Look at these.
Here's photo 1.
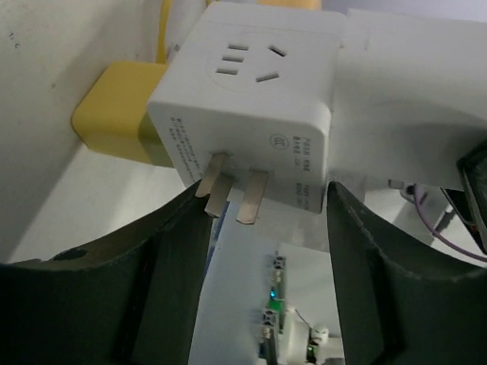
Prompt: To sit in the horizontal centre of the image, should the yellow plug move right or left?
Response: Right.

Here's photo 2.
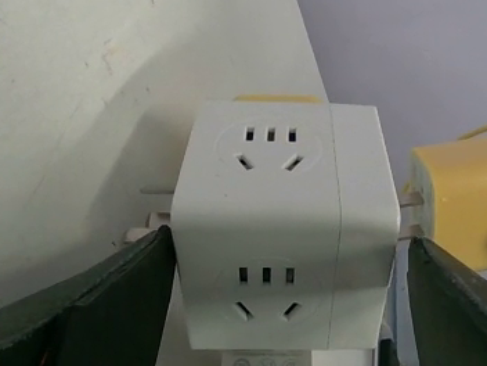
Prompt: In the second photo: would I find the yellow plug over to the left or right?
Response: Right.

